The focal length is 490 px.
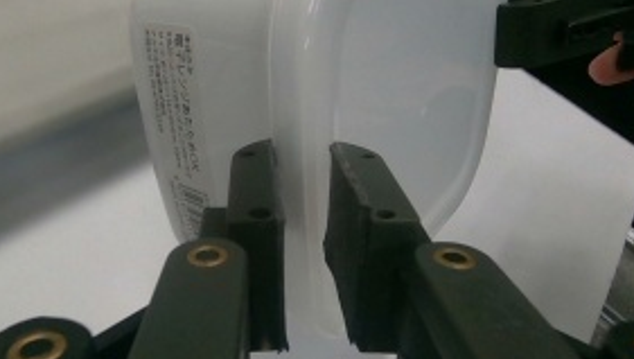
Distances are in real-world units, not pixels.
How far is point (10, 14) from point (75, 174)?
12.0 centimetres

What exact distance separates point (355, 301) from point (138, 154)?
21.9 centimetres

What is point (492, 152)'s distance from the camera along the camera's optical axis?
0.410 m

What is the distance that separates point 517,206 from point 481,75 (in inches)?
8.05

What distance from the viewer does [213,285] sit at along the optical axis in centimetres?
6.8

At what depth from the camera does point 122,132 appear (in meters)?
0.280

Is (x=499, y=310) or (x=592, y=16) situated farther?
(x=592, y=16)

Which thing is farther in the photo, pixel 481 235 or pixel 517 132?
pixel 517 132

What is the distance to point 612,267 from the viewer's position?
1.204 feet

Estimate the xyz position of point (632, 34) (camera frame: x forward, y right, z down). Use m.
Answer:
(0.192, 0.115, -0.053)

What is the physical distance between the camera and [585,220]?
15.51 inches

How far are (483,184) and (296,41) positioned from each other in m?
0.298

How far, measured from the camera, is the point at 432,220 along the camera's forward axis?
0.205 meters

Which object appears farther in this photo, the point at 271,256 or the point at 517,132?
the point at 517,132

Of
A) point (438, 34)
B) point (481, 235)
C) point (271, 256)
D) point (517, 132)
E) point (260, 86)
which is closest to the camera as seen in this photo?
point (271, 256)

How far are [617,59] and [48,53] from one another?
0.294 meters

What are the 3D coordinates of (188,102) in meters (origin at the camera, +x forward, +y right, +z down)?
(0.154, -0.041, -0.024)

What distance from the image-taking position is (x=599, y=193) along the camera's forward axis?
425 mm

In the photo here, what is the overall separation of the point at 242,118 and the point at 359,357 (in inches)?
6.20

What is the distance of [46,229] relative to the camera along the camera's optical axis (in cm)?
22.4

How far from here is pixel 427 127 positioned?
7.54 inches

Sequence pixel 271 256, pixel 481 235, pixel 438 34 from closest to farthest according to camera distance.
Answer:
pixel 271 256 → pixel 438 34 → pixel 481 235

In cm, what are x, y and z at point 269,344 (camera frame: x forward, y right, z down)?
(8.7, -0.9, 3.0)
